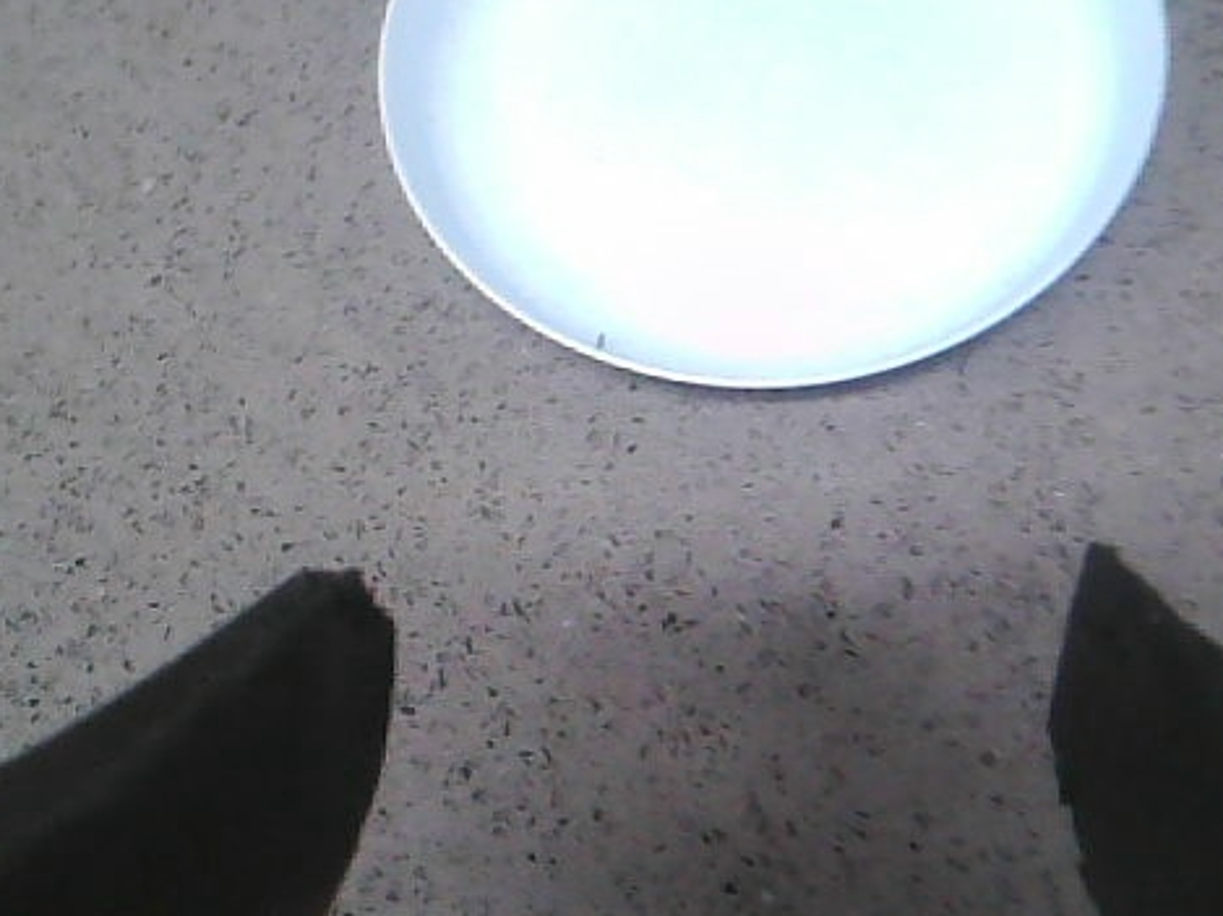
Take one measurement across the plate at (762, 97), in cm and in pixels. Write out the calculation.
Actual size: about 18.2 cm
Edges: (382, 99), (1161, 99)
Apparent size = 1161 - 382 = 779 px
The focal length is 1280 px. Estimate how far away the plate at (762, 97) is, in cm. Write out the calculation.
Distance = focal length * actual size / apparent size = 1280 * 18.2 / 779 = 29.9 cm
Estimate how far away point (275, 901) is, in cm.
9.4
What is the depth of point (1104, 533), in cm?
26.8
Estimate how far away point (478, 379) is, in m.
0.296
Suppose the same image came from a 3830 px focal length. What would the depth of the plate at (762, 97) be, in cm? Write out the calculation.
Distance = focal length * actual size / apparent size = 3830 * 18.2 / 779 = 89.5 cm
